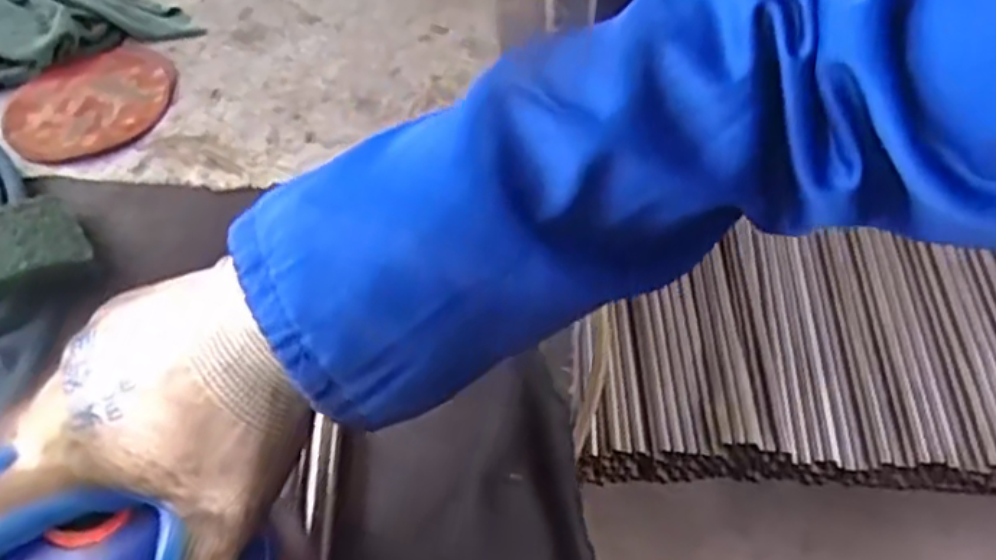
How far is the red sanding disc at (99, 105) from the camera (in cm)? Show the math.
Edges: (1, 132), (177, 75)
Actual size ≈ 13.3 cm
Size in pixels = √((177 − 1)² + (132 − 75)²) = 185 px
Focal length ≈ 900 px
Depth = focal length × actual size ÷ size in pixels = 900 × 13.3 ÷ 185 = 64.7 cm
